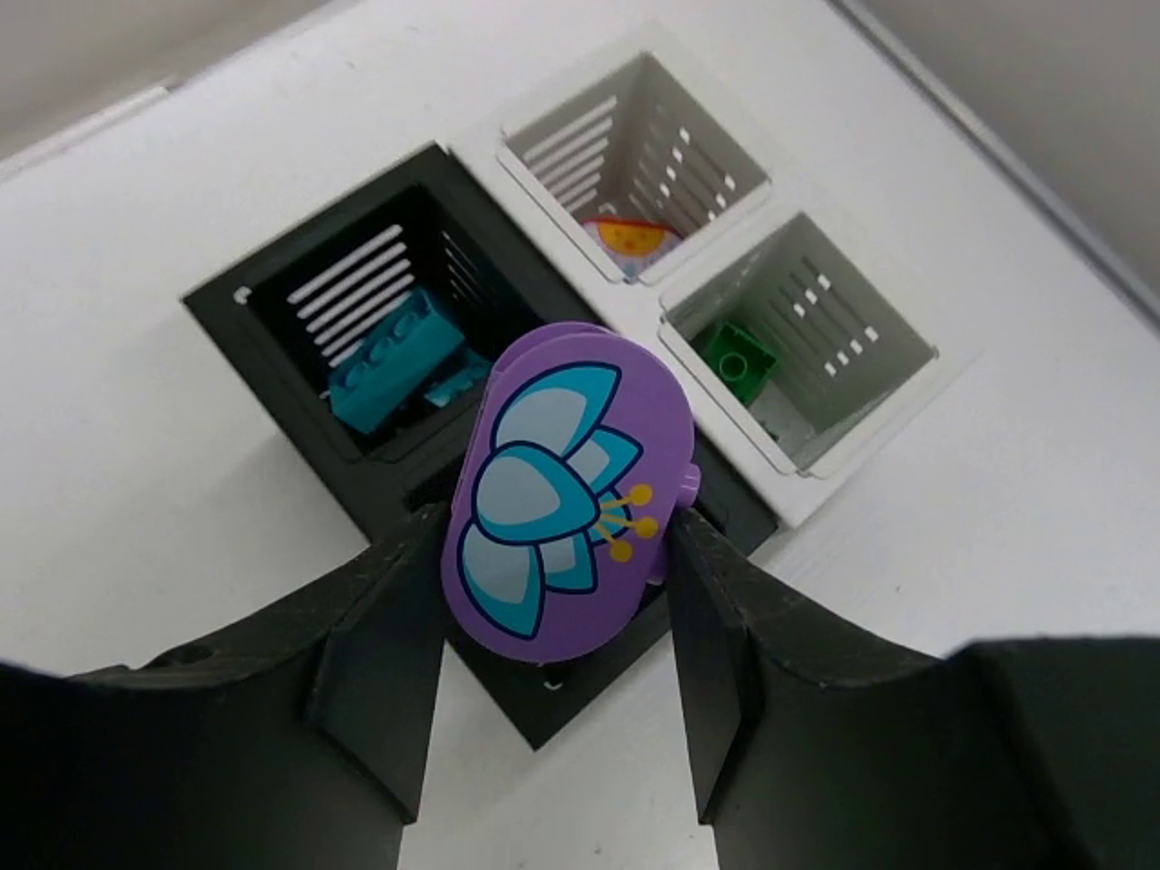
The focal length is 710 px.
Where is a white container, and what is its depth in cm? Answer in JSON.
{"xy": [635, 136], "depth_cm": 32.7}
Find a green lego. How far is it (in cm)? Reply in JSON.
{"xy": [734, 354], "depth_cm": 33.7}
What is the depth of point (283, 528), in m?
0.345
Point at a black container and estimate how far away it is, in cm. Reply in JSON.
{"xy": [421, 225], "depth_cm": 27.8}
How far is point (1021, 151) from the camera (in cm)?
48.0
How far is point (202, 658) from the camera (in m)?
0.072
